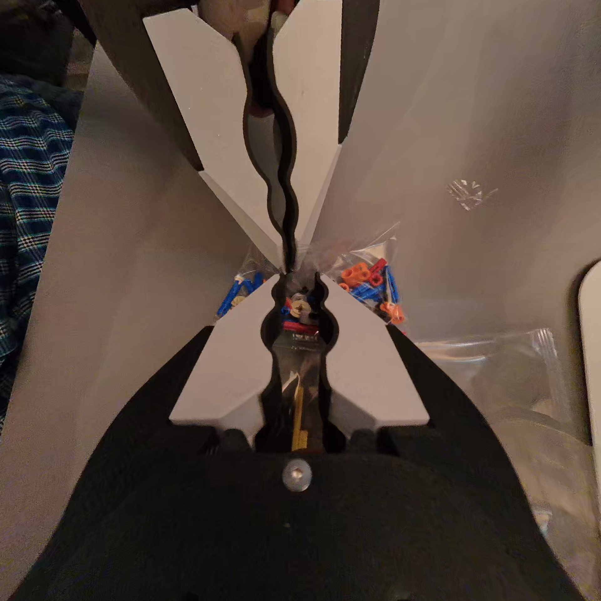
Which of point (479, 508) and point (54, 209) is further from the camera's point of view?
point (54, 209)

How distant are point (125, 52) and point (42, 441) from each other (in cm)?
22.6

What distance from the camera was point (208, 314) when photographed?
0.166m

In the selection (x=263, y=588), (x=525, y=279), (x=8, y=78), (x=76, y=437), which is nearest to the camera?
(x=263, y=588)

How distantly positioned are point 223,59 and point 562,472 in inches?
8.94

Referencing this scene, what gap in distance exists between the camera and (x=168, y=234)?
179mm

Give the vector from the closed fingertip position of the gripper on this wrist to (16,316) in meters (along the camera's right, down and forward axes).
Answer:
(-0.220, 0.027, 0.042)

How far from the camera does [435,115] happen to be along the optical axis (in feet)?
0.536

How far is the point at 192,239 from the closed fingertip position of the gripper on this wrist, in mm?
84

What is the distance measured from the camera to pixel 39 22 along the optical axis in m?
1.171

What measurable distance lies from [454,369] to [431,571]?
0.390 ft

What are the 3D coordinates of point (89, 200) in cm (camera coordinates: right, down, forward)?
(-16.2, -7.7, 19.3)

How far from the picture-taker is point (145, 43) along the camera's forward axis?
7.5 cm

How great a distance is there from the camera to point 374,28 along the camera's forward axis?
0.288ft

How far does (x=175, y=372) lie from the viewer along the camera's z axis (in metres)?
0.075

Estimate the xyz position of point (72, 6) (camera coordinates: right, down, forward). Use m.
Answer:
(-0.392, -0.505, 0.433)

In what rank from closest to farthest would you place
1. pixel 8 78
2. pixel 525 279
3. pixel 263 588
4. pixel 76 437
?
pixel 263 588, pixel 525 279, pixel 76 437, pixel 8 78

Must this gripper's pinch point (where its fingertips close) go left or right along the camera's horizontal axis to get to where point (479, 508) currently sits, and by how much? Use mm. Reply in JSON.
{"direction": "right", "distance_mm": 34}

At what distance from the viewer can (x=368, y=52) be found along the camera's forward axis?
9.1 cm

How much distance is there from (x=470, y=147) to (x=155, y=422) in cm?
21.1

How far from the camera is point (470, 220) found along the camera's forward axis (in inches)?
5.91

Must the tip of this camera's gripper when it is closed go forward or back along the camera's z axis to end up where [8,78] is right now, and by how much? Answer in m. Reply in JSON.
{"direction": "forward", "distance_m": 0.087}

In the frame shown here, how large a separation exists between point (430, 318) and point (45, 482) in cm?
26.4

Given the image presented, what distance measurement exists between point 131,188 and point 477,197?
0.237 m

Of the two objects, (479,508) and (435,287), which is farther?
(435,287)

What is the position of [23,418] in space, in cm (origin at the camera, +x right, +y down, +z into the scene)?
(-19.0, 8.1, 17.3)
